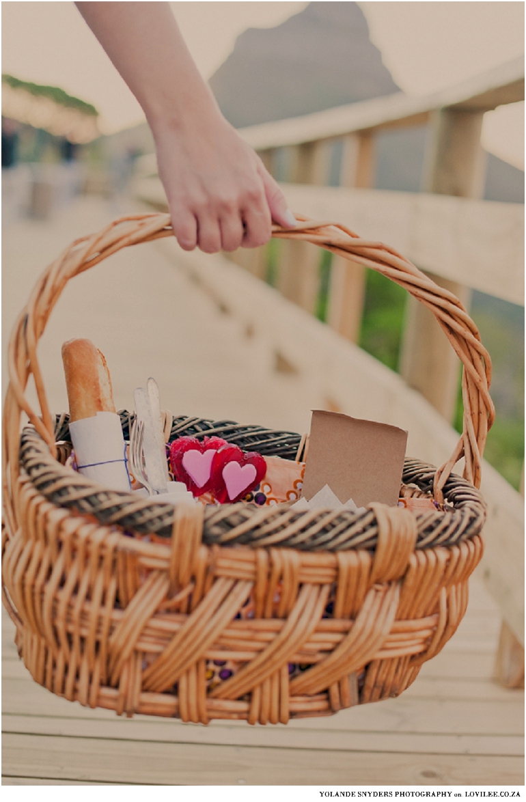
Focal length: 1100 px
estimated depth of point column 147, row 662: 719 mm
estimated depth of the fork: 875 mm
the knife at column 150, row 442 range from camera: 878 mm
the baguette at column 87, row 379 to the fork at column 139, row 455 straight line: 74 mm
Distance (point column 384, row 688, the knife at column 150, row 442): 269 mm
